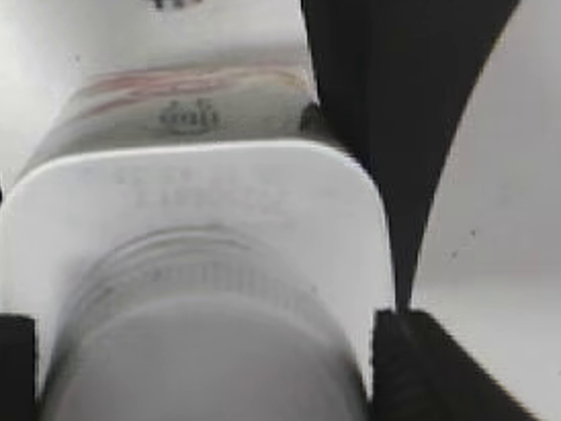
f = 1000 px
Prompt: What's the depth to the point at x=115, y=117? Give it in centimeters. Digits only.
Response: 15.3

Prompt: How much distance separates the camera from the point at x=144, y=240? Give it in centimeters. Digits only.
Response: 13.2

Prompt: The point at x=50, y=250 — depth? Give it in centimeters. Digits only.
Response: 13.6

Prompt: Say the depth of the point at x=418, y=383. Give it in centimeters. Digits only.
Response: 10.0

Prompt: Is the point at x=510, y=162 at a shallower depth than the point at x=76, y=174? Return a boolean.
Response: False

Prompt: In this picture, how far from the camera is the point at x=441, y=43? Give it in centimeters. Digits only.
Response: 13.3

